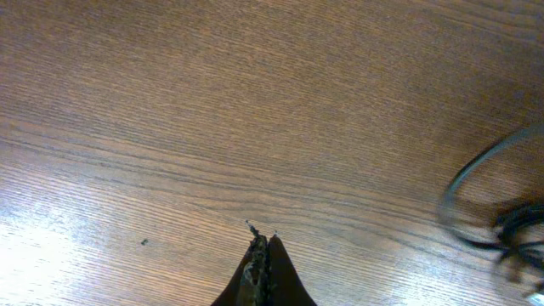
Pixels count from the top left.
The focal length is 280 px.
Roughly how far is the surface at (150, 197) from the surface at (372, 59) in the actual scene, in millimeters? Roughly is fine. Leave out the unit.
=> 183
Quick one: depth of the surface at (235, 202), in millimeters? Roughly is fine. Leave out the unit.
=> 198
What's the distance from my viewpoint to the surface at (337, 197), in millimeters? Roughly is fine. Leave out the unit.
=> 199
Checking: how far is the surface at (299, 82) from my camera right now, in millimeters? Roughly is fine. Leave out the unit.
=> 188
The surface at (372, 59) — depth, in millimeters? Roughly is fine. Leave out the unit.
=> 187
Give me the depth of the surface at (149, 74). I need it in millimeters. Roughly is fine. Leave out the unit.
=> 186
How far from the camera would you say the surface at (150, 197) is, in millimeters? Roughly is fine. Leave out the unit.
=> 197
